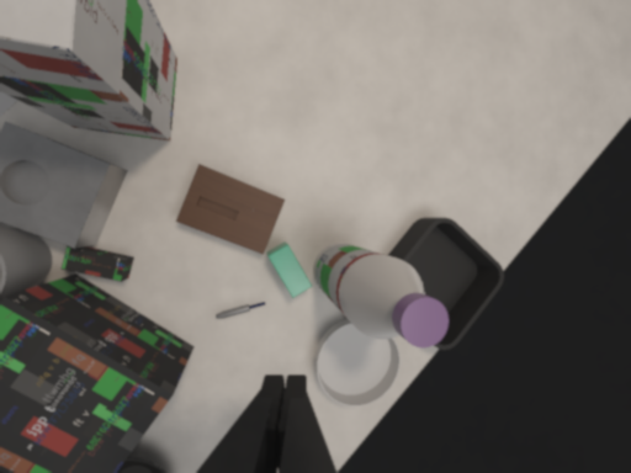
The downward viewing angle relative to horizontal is 79 deg.
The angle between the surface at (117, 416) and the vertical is 90 deg.
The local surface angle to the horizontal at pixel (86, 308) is 90 deg.
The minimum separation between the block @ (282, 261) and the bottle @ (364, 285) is 0.008 m.
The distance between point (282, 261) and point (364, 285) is 0.121 m.
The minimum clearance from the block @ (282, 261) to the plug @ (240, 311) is 0.028 m.
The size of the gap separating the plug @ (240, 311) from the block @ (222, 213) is 0.054 m.
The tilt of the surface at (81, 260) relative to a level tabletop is 0 deg.
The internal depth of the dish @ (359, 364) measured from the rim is 0.018 m.
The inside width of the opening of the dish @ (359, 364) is 0.093 m.
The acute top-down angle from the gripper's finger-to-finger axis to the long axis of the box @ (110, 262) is 15 deg.
